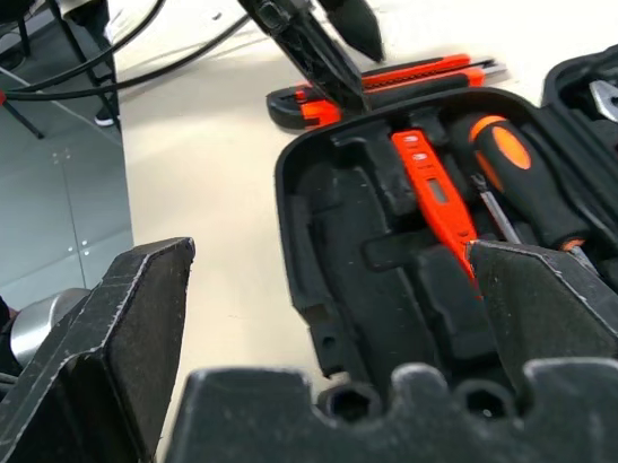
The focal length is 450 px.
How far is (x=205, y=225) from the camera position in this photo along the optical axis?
0.25m

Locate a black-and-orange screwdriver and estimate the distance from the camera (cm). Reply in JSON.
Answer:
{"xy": [522, 174], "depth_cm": 21.4}

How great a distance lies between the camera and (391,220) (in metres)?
0.23

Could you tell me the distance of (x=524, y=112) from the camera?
23.6 cm

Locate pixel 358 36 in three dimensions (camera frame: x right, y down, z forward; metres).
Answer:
(0.033, -0.130, 0.301)

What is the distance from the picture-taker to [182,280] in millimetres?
95

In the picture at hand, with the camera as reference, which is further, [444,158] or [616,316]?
[444,158]

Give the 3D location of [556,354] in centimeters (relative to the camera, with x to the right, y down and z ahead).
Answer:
(3.9, 1.9, 7.1)

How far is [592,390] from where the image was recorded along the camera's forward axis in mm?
49

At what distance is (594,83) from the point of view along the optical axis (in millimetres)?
244

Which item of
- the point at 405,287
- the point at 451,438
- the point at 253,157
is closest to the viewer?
the point at 451,438

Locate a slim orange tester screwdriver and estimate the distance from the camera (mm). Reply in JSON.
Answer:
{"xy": [432, 191], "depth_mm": 220}

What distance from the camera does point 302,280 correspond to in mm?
196

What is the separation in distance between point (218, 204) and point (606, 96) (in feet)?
0.71

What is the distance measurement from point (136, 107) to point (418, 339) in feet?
0.88

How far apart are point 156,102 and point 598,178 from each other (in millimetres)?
289

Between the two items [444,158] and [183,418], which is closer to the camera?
[183,418]

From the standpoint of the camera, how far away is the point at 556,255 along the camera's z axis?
0.247 ft

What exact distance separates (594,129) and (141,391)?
23.5 cm
